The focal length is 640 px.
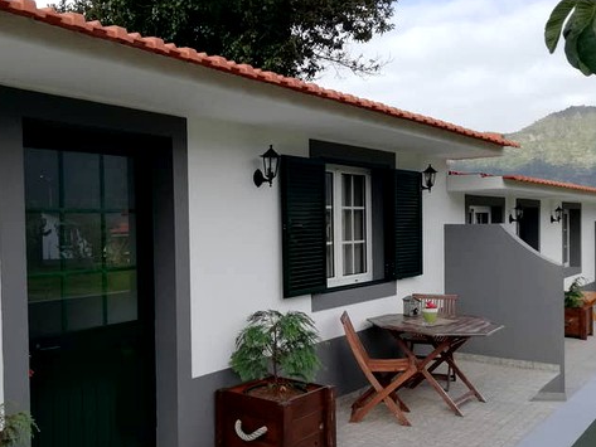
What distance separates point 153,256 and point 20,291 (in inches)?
53.1

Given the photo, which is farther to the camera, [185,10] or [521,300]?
[185,10]

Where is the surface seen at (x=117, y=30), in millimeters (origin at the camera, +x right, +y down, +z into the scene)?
(-950, -1015, 3354)

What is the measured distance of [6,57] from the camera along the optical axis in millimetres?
3309

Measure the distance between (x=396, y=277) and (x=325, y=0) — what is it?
7.40 meters

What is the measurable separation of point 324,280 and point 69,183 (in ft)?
9.70

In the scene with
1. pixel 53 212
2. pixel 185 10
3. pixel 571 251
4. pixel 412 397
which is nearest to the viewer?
pixel 53 212

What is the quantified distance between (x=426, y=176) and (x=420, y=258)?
1085 mm

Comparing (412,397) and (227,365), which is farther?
(412,397)

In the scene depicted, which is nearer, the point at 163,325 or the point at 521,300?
the point at 163,325

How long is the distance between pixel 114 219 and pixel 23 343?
1277 millimetres

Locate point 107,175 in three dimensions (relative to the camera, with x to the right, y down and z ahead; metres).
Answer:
(-1.44, -0.36, 4.76)

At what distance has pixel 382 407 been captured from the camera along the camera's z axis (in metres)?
6.72

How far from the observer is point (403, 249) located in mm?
7936

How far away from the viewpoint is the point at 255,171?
5769 mm

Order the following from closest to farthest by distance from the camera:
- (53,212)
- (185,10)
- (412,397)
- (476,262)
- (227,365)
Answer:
(53,212) → (227,365) → (412,397) → (476,262) → (185,10)

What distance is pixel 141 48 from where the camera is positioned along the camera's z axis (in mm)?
3513

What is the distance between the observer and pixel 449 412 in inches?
258

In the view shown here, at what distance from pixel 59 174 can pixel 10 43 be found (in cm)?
143

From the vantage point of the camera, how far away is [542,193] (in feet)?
36.7

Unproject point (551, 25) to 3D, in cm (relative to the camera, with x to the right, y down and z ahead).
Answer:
(78, -61, 208)

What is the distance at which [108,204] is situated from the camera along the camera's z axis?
4.77 m

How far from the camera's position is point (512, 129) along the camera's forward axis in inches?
3103
